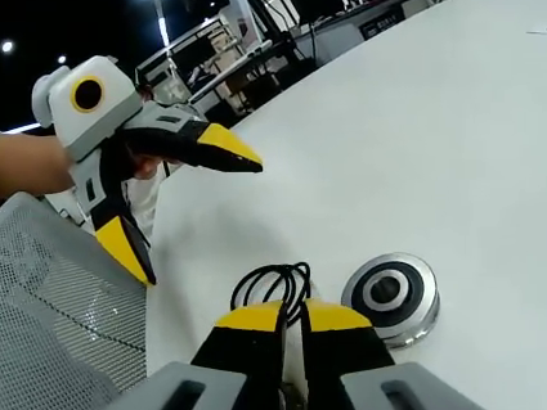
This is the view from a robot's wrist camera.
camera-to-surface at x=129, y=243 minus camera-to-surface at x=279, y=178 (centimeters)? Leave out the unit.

-13.4

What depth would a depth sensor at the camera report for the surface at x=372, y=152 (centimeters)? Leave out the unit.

21.9

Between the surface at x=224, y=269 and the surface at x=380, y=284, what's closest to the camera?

surface at x=380, y=284

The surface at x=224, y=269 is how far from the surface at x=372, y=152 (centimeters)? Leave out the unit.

15.6

